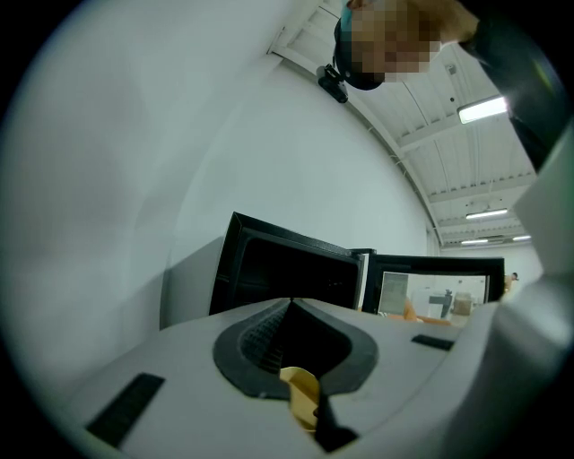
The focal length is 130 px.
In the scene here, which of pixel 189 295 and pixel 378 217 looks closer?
pixel 189 295

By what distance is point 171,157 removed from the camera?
0.391 m

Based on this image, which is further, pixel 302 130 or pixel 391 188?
pixel 391 188

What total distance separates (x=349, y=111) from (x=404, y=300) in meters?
1.890

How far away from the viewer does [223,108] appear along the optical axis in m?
0.517

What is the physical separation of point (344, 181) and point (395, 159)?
1673 mm

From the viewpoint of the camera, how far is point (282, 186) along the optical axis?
0.651 m

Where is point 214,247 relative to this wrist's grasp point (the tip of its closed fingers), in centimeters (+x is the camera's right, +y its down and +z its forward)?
(-27.7, 1.7, 34.9)

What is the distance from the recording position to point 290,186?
676 millimetres

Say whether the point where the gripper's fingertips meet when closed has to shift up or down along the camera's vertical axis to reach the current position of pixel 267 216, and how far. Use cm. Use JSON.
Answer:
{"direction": "up", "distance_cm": 10.8}

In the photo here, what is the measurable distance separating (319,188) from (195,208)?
0.655 metres

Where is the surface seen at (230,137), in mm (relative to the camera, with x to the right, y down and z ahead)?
(-269, -432, 540)

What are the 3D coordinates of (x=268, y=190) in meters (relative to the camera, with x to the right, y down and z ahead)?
(-0.090, -0.179, 0.611)

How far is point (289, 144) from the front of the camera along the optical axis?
2.339 feet

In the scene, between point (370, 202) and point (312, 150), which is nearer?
point (312, 150)

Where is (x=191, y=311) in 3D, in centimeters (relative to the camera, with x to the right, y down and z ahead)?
(-34.3, 29.5, 37.7)

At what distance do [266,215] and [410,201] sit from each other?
243.1cm

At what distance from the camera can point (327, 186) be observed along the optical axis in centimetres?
82.0

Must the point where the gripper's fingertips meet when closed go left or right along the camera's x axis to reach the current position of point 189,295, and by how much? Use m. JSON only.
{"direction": "left", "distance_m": 0.353}

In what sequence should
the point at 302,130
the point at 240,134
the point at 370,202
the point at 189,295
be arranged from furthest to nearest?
1. the point at 370,202
2. the point at 302,130
3. the point at 240,134
4. the point at 189,295

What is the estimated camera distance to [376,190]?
3.849 ft

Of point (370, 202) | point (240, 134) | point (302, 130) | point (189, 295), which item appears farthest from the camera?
point (370, 202)

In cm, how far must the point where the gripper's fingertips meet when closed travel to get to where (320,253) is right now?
19.0

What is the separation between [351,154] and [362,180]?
252 mm

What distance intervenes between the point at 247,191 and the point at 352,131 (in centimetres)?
131.8

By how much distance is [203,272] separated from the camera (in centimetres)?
42.3

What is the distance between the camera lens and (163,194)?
1.223 ft
